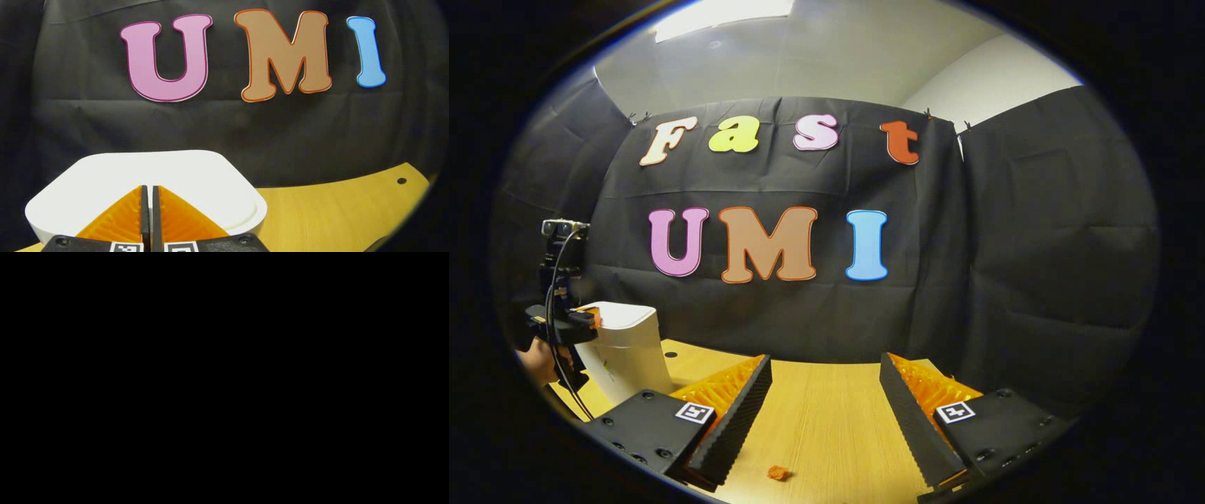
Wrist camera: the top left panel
Input: is the point at x=302, y=69 further away than 100 cm from cam
Output: no
Input: Could you estimate how far the point at x=192, y=53 is from the camera in centimeters? Round it. Number only.
Output: 58
Input: If I'm looking through this camera, how far away is the point at x=66, y=118 in centimeters? Round it. Number only.
Output: 59
Input: distance camera the point at x=191, y=22
Answer in centimeters. Round it. Number only.
Output: 55
Input: So how far away from us is the point at x=107, y=99 in this picture in centimeters? Round it. Number only.
Output: 61
